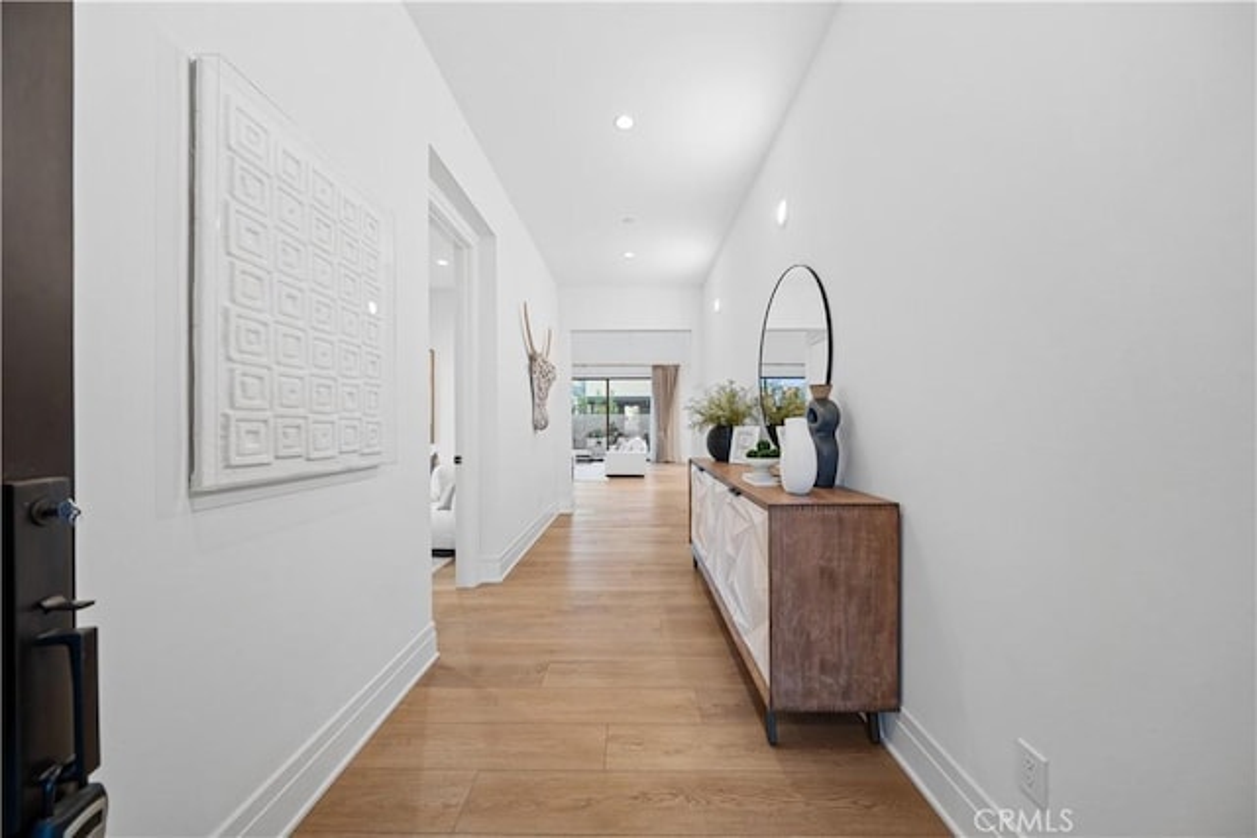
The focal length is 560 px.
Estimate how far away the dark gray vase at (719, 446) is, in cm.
373.0
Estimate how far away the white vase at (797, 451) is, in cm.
197.2
